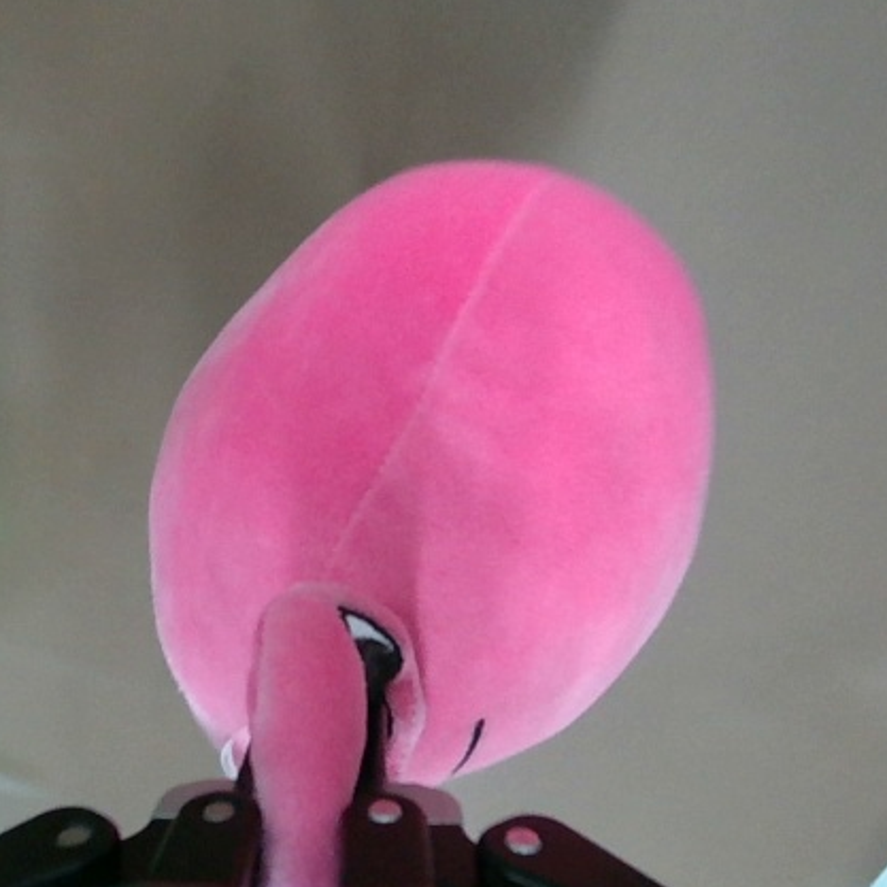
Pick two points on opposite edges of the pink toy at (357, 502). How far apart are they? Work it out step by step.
Actual size ≈ 11.1 cm
Opposite edges: (207, 355), (576, 716)
Size in the image = √((576 − 207)² + (716 − 355)²) = 516 px
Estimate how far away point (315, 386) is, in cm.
15.8
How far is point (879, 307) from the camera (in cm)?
47.6
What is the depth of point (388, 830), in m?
0.12
